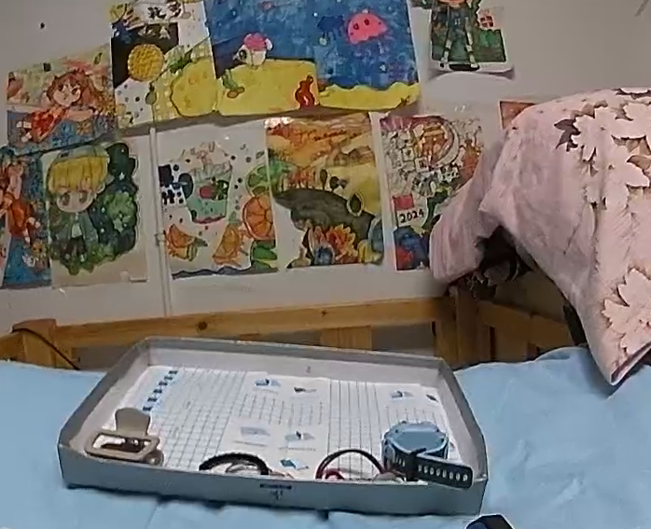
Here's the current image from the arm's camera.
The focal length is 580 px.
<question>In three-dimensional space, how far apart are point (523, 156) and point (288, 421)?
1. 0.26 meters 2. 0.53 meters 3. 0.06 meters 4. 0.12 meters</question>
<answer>2.</answer>
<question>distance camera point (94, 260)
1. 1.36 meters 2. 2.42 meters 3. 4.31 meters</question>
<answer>1.</answer>
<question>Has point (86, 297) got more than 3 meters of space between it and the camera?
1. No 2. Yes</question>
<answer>1.</answer>
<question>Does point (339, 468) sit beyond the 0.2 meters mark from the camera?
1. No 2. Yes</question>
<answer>2.</answer>
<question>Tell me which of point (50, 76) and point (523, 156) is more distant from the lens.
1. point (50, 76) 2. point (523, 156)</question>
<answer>1.</answer>
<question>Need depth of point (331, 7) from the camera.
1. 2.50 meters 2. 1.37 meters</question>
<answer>2.</answer>
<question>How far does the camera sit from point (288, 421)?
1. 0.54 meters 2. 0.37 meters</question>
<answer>1.</answer>
